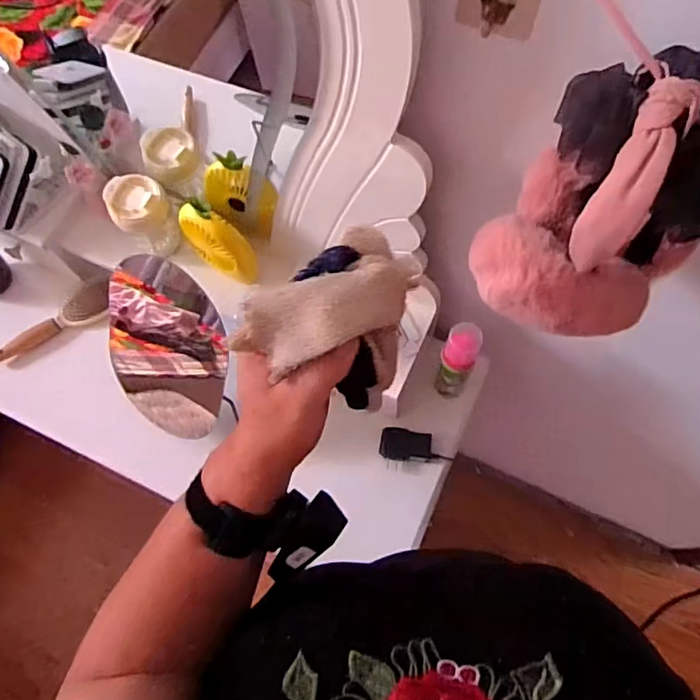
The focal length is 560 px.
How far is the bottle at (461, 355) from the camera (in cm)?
72.2
